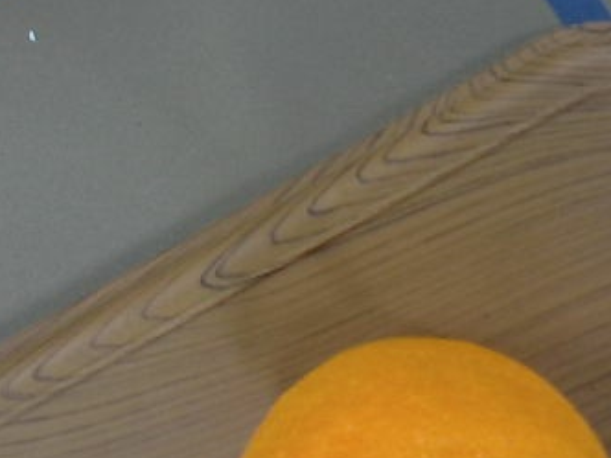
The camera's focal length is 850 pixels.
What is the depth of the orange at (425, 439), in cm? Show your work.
Physical span ~ 6.1 cm
Edge pixels: (251, 439), (600, 439)
Span in pixels = 600 - 251 = 349 px
Depth = focal length * physical span / span in pixels = 850 * 6.1 / 349 = 14.9 cm
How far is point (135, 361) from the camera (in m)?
0.182
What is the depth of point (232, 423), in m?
0.180
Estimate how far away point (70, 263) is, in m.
0.196
